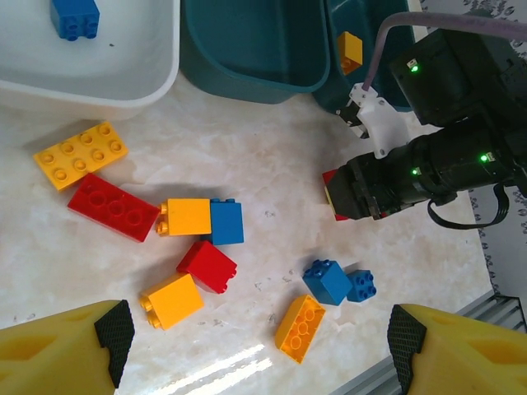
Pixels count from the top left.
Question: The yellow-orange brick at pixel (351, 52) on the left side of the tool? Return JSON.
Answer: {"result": false}

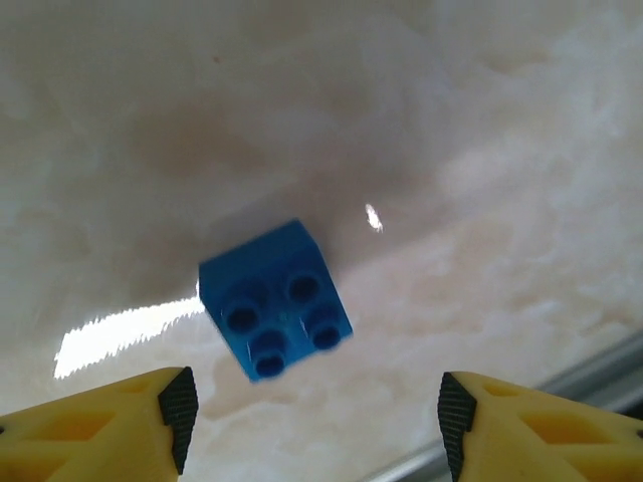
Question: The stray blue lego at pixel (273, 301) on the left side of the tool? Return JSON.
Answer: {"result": true}

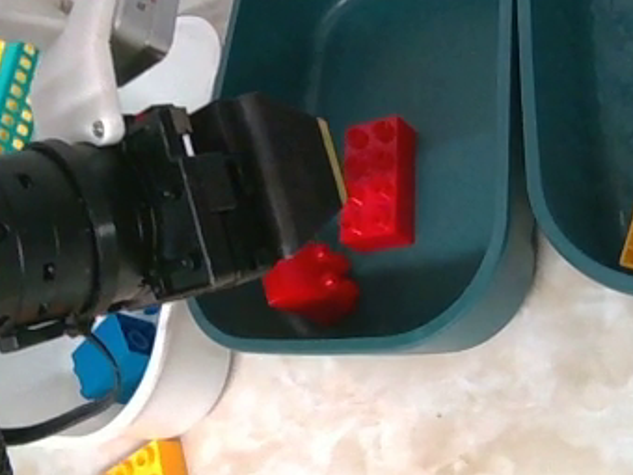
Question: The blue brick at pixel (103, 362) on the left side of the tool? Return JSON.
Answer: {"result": true}

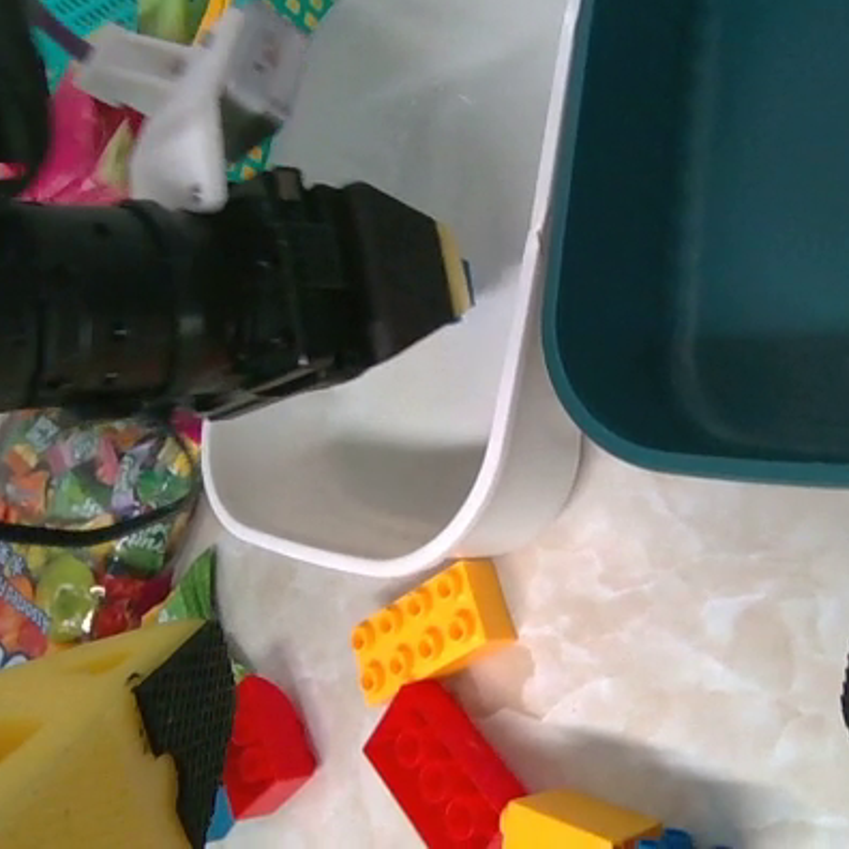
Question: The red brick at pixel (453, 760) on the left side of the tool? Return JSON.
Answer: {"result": true}

